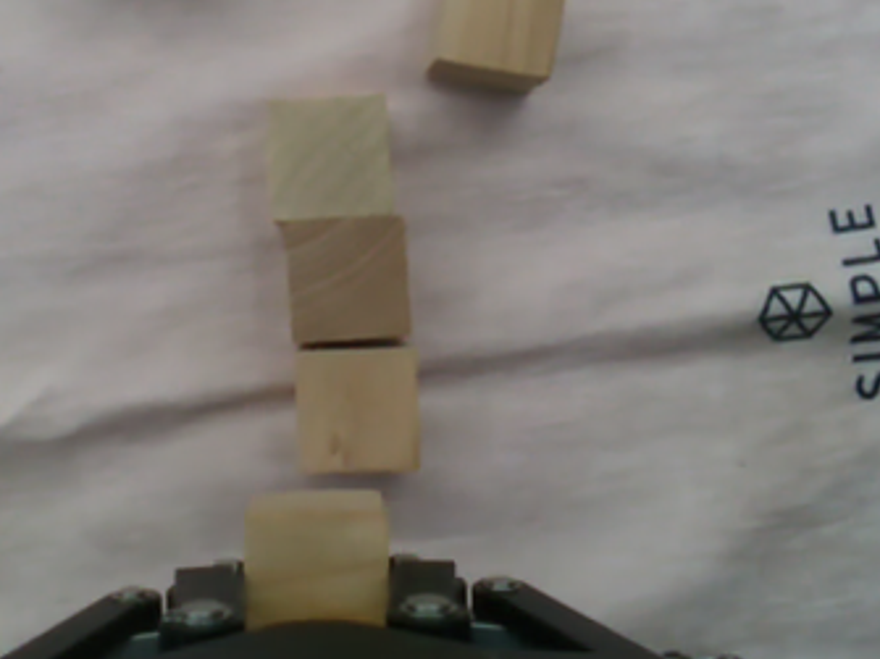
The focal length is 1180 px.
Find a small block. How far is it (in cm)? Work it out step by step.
Position in the image: (348, 263)
Edge pixels: (343, 218), (350, 341)
Size in pixels = √((350 − 343)² + (341 − 218)²) = 123 px
True size ≈ 3.0 cm
Depth = focal length × true size ÷ size in pixels = 1180 × 3.0 ÷ 123 = 28.8 cm
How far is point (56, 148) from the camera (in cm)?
31.8
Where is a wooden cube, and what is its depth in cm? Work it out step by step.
Position in the image: (355, 382)
Edge pixels: (358, 347), (358, 471)
Size in pixels = 471 − 347 = 124 px
True size ≈ 3.0 cm
Depth = focal length × true size ÷ size in pixels = 1180 × 3.0 ÷ 124 = 28.5 cm
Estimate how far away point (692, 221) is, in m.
0.316
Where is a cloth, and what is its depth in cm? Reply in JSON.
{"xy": [786, 500], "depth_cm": 31.6}
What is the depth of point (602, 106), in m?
0.318
